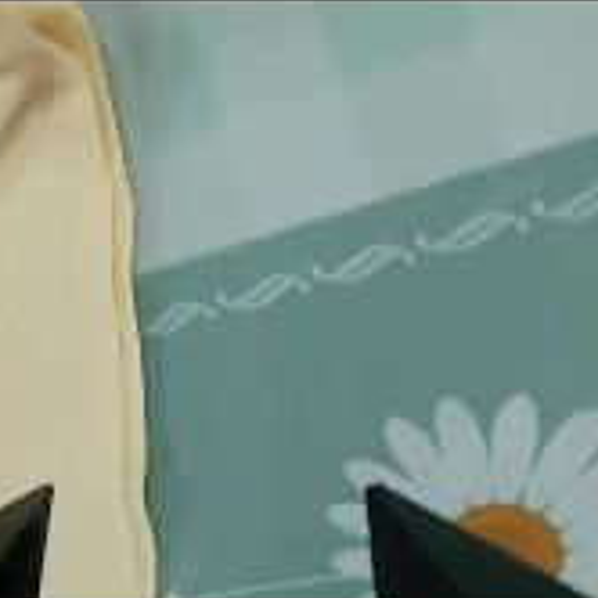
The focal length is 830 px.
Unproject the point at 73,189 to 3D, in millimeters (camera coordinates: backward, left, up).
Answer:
(-300, 83, 41)

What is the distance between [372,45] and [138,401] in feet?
0.50

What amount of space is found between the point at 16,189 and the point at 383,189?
0.14 m

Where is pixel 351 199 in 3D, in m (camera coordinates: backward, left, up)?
(-0.280, -0.017, 0.033)

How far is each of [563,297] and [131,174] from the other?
15.2 cm

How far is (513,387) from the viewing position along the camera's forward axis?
0.28 m

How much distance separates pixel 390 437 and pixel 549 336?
6.4 cm

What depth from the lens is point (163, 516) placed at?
13.18 inches

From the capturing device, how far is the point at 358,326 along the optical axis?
0.952 ft

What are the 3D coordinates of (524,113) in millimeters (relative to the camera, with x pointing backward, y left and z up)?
(-263, -67, 56)

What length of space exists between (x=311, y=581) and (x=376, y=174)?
160 millimetres

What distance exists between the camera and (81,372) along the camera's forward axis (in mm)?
320

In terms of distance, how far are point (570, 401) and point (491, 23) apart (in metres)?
0.12

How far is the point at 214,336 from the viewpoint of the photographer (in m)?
0.30

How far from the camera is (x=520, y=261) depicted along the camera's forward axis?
27.3cm

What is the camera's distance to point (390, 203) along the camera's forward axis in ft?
0.91

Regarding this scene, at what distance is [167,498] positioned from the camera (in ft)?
1.09

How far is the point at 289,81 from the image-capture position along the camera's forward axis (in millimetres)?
278
